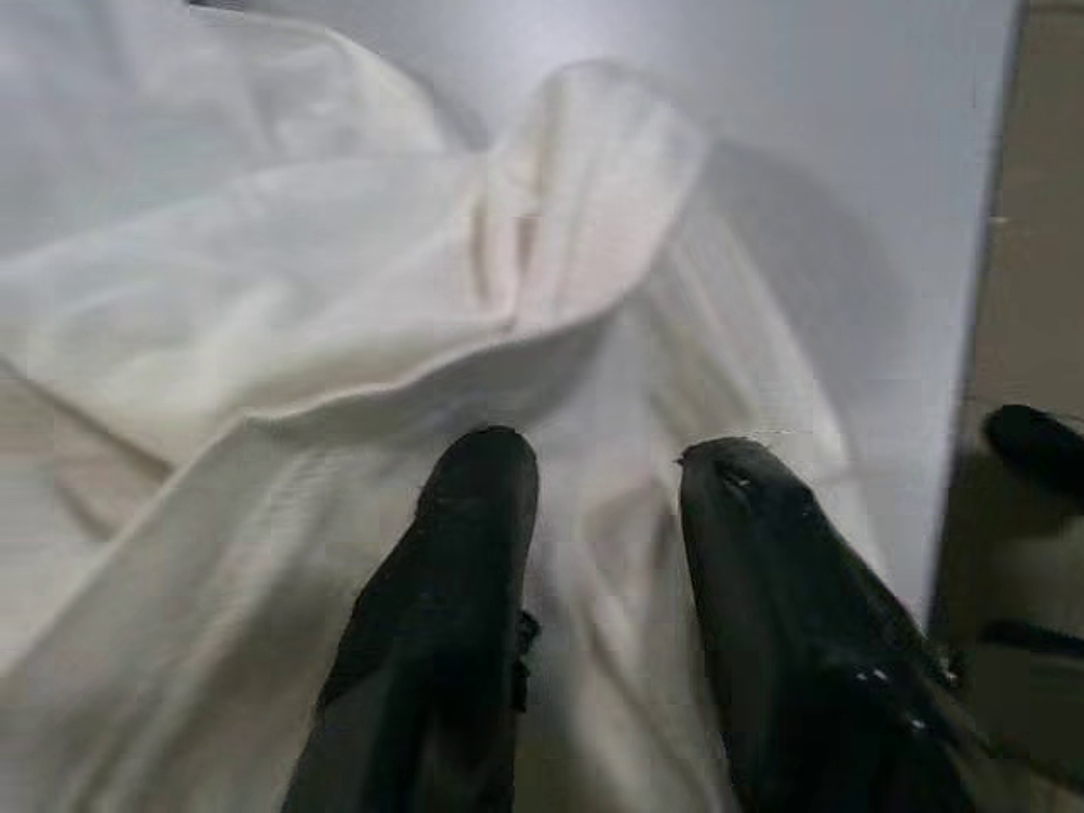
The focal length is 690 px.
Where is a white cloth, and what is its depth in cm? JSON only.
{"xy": [317, 331], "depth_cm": 9.3}
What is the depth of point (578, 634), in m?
0.103
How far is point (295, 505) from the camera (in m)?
0.089
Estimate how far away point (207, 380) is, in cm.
8.9
